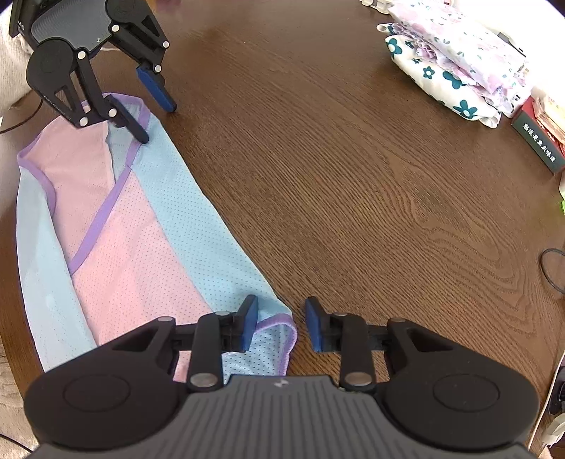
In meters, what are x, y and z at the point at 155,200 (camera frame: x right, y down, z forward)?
(-0.105, -0.033, 0.197)

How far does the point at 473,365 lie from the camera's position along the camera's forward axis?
50mm

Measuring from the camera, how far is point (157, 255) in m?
0.183

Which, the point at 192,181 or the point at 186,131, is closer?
the point at 192,181

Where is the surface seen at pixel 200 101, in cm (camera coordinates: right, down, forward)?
(-8.5, -14.2, 23.6)

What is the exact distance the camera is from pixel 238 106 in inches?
9.12

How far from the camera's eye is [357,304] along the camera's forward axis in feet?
0.568

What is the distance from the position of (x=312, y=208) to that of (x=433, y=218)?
0.340 ft

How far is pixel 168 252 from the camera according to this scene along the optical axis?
0.183m

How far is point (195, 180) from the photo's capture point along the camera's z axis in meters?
0.204

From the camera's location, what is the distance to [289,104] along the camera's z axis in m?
0.232

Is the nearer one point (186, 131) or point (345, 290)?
point (345, 290)

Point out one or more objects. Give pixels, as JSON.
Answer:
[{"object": "dark box", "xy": [540, 144]}]

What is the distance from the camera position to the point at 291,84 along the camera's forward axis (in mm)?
242

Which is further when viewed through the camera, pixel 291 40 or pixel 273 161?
pixel 291 40

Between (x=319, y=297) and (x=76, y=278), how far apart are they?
206 millimetres

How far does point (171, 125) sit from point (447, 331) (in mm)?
304

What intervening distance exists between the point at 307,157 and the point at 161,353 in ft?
0.610
